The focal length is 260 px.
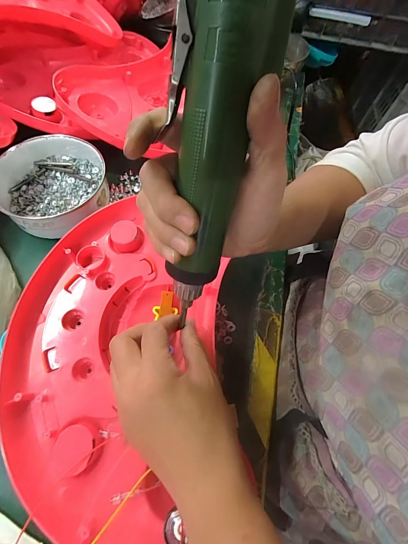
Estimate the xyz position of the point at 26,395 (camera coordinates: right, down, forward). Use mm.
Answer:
(-160, 110, 235)

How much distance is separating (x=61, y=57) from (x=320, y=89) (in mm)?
760

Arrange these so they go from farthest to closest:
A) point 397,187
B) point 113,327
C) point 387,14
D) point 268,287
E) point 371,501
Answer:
point 387,14
point 268,287
point 113,327
point 397,187
point 371,501

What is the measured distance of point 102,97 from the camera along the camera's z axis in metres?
0.36

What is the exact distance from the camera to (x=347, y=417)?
182 mm

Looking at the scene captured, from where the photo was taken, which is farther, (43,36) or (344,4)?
(344,4)

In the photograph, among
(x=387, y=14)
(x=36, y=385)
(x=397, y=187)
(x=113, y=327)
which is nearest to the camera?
(x=397, y=187)

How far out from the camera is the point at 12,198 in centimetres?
33.5

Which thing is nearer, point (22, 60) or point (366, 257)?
point (366, 257)

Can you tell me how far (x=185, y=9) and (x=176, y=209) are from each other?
95mm

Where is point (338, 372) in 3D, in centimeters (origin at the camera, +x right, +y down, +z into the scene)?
(9.1, 6.8, 19.0)

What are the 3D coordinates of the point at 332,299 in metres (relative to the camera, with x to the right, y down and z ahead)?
(0.097, 0.019, 0.208)

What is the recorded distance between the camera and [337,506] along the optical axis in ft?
0.77

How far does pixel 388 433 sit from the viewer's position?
16.0 cm

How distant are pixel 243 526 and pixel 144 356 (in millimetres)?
110

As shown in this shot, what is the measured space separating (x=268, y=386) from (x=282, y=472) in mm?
80

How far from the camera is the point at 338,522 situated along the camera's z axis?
0.768ft

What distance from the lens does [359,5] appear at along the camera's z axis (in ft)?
1.44

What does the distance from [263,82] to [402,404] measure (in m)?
0.18

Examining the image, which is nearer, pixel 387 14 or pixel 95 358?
pixel 95 358

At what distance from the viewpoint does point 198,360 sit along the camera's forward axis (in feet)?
0.70

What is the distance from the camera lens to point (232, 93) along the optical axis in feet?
0.40

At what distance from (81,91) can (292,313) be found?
16.14 inches
